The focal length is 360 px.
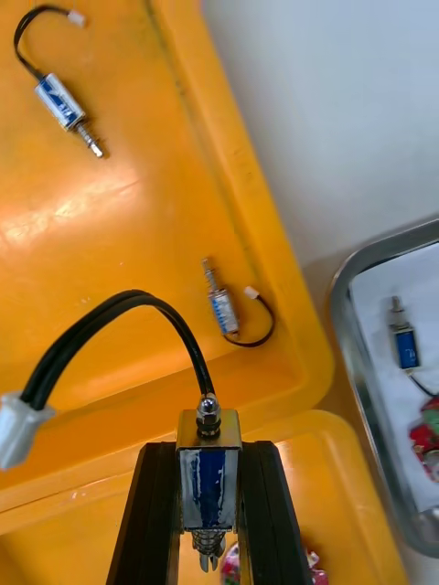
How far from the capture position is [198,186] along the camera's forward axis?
0.236 metres

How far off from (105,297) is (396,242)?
0.194 m

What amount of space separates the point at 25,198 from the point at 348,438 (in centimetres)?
25.5

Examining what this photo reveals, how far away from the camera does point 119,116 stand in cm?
22.7

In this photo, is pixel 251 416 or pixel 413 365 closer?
pixel 251 416

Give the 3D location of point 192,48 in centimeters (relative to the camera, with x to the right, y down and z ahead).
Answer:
(-0.8, -10.5, 15.9)

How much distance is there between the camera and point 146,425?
0.739 feet

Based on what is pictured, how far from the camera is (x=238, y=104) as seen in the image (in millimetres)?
223

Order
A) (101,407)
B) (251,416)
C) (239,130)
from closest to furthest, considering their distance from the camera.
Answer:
1. (239,130)
2. (251,416)
3. (101,407)

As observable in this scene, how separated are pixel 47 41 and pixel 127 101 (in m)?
0.059

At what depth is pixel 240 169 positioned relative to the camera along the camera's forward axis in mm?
170

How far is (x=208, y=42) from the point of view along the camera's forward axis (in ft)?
0.517

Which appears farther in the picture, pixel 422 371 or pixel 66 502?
pixel 422 371

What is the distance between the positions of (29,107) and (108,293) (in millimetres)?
131

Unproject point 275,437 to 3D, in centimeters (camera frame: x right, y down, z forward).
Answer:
(3.8, 8.9, 20.7)

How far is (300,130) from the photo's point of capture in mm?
226

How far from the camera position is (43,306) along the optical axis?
0.261 metres

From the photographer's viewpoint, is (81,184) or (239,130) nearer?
(239,130)

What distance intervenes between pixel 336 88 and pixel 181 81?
0.095 meters

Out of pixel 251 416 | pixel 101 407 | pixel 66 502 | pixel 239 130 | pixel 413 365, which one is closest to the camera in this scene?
pixel 239 130

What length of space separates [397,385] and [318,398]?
103 mm

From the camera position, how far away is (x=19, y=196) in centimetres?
24.2

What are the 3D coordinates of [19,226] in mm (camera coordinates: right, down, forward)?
(-132, -40, 247)
